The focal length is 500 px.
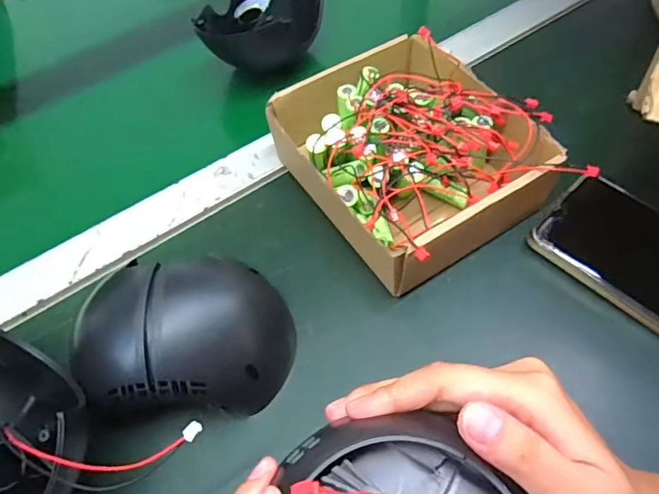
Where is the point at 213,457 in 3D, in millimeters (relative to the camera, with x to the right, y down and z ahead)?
(-66, 121, 289)

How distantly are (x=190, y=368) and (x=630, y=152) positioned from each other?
343mm

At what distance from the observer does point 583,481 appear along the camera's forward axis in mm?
178

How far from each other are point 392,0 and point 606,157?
0.719 metres

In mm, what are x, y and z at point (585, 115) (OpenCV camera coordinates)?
(205, -105, 404)

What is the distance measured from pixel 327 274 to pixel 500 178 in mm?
130

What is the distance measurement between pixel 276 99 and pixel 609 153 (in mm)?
255

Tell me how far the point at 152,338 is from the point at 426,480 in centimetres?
15.1

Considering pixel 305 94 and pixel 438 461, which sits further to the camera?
pixel 305 94

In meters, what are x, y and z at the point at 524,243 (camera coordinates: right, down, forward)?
(0.132, -0.002, 0.343)

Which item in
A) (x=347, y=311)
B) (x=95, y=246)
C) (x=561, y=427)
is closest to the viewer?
(x=561, y=427)

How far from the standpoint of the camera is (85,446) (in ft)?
0.864

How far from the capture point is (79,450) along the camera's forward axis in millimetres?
260

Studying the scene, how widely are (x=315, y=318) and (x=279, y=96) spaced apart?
16.5 cm

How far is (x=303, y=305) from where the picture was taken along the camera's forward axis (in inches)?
13.14

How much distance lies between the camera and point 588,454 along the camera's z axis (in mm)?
187

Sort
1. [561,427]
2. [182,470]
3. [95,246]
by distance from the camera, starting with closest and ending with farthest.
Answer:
[561,427] < [182,470] < [95,246]

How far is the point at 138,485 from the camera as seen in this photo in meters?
0.278

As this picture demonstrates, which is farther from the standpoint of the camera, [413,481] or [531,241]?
[531,241]

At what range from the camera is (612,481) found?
18.3 centimetres

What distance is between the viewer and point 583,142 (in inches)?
15.61

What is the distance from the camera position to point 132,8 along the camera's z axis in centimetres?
75.6

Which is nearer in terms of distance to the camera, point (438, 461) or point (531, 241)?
point (438, 461)
